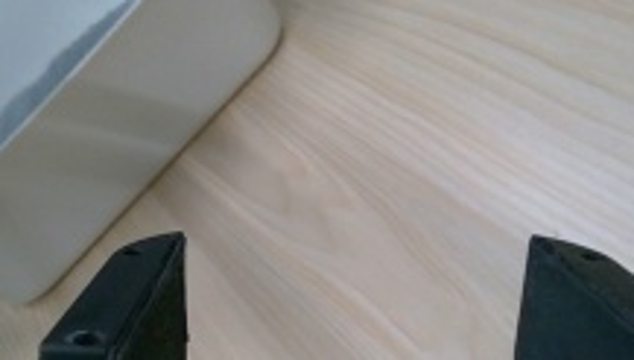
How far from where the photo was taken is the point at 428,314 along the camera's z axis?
0.265m

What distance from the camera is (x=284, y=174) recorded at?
0.354 meters

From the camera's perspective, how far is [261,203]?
35.1 centimetres

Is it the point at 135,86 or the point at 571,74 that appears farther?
the point at 135,86

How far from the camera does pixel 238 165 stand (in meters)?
0.378

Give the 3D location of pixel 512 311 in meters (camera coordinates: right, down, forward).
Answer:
(0.076, 0.052, 0.249)

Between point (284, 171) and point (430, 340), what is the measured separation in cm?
13.6

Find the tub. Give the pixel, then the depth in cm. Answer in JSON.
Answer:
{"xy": [97, 100], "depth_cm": 34.8}

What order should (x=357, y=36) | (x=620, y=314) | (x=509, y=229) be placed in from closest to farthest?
(x=620, y=314) < (x=509, y=229) < (x=357, y=36)

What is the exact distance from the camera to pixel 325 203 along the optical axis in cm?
32.8

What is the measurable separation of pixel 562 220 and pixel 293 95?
7.21 inches

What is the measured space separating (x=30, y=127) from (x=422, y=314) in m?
0.222

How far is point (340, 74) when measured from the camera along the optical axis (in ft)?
1.236

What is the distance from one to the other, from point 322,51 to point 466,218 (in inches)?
6.33

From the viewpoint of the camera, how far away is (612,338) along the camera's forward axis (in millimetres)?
76

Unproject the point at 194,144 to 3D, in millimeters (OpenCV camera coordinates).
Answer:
(-79, -22, 410)

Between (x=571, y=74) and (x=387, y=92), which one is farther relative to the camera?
(x=387, y=92)

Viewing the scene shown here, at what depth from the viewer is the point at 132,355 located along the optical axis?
7.0 centimetres
